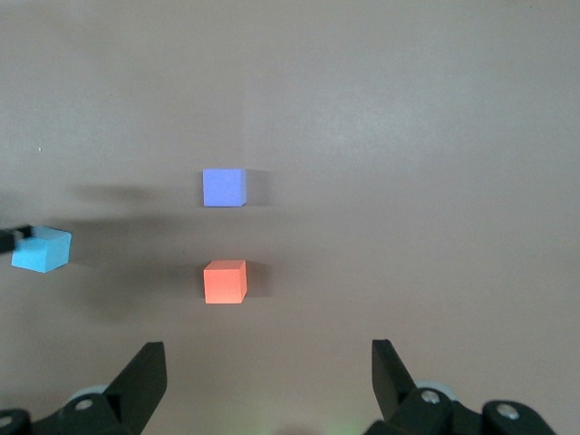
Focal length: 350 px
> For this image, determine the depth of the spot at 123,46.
0.590 m.
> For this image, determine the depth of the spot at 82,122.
0.614 m.
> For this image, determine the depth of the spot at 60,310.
0.676 m.
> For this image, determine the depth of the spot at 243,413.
0.697 m.
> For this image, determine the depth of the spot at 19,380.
0.703 m.
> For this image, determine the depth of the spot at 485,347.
0.653 m.
